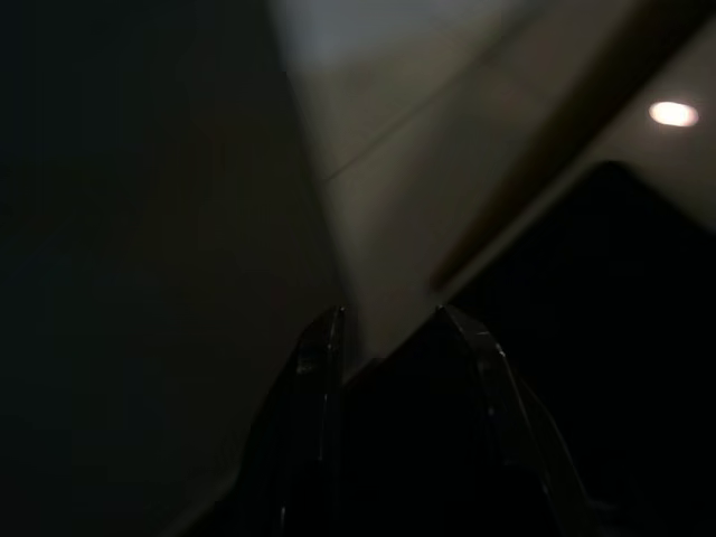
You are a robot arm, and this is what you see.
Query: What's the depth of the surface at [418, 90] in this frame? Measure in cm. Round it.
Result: Around 85 centimeters.
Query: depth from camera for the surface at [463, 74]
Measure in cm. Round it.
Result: Around 85 centimeters.
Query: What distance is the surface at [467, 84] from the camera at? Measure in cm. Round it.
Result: Around 84 centimeters.
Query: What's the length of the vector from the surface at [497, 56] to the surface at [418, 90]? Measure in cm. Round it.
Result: Around 16 centimeters.
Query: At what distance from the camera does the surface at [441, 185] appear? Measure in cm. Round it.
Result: Around 79 centimeters.
